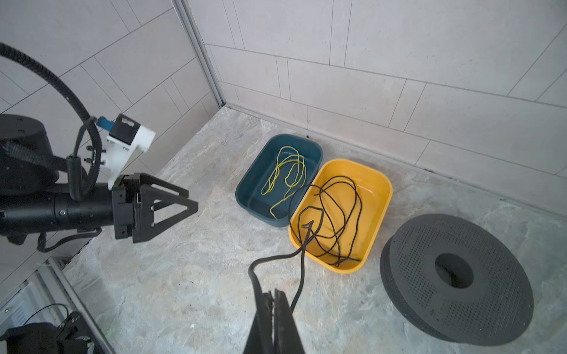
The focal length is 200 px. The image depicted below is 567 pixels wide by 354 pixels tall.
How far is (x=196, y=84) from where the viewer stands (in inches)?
29.29

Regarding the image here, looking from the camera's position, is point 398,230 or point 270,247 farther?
point 270,247

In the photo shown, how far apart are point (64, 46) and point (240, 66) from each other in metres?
0.43

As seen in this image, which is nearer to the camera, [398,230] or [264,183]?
[398,230]

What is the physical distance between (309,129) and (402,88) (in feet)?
0.97

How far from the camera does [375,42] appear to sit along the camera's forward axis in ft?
1.32

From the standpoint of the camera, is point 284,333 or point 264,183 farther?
point 264,183

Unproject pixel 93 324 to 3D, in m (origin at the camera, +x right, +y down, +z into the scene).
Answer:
(-0.418, 0.290, 0.463)

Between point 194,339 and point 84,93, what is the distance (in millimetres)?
625

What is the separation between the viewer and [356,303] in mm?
399

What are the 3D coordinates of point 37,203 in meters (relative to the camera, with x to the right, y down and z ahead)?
(-0.264, 0.012, 0.222)

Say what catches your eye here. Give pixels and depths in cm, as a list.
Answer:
- spool (490, 245): 35.2 cm

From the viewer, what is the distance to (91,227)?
10.17 inches

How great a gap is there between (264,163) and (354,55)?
1.071 ft

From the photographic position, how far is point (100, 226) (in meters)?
0.26

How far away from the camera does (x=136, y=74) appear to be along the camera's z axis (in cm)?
58.7

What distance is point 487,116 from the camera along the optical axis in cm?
38.5

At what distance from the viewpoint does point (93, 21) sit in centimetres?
47.9
